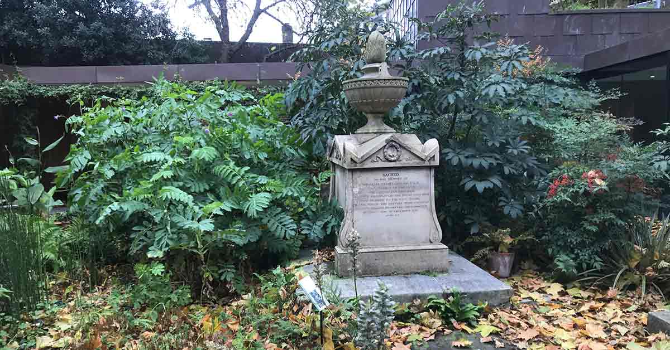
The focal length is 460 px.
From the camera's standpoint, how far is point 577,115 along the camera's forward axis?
621 centimetres

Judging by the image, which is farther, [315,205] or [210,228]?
[315,205]

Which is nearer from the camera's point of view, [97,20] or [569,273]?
[569,273]

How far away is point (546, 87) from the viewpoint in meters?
5.84

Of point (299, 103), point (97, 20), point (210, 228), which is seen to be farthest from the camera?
point (97, 20)

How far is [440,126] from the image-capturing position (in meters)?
5.60

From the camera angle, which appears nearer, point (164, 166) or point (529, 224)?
point (164, 166)

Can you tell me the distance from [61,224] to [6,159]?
3.39 metres

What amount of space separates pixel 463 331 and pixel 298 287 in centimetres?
133

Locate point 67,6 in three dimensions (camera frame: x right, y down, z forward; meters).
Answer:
(-7.41, -4.67, 12.66)

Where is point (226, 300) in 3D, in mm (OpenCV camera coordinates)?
(-1022, 1180, 4297)

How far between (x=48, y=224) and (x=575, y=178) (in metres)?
5.51

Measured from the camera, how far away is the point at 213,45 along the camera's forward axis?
1447 centimetres

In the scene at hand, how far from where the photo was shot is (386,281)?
411 cm

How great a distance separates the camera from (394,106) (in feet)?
15.0

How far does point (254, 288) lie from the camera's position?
4.35m

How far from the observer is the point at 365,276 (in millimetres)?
4273

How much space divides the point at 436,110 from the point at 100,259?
166 inches

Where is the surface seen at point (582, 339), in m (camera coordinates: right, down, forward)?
(1.81, 1.20, 3.33)

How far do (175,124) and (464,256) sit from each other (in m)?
3.66

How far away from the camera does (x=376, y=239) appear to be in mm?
4375

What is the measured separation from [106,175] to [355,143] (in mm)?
2540

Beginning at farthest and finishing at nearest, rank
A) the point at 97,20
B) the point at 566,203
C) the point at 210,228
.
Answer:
the point at 97,20, the point at 566,203, the point at 210,228
